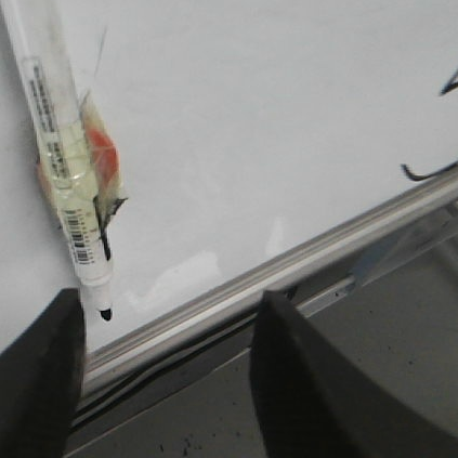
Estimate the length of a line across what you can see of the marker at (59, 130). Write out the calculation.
True size ≈ 1.5 cm
Edge pixels: (36, 136), (83, 125)
Size in pixels = sqrt((83 - 36)^2 + (136 - 125)^2) = 48 px
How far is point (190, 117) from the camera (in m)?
0.215
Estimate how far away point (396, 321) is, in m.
1.105
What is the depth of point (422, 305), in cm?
112.3
